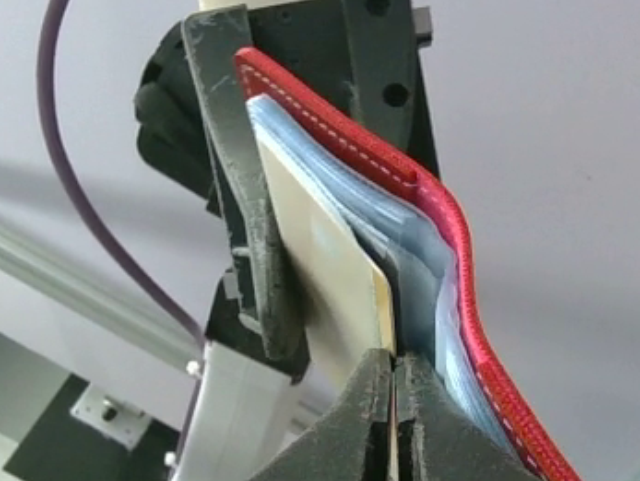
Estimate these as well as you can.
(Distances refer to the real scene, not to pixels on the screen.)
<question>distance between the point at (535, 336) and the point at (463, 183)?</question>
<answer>17.3 centimetres</answer>
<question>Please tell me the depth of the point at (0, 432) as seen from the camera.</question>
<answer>314.8 centimetres</answer>
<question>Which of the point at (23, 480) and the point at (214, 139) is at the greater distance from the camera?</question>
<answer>the point at (23, 480)</answer>
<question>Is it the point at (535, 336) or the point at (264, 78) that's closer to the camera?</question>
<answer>the point at (264, 78)</answer>
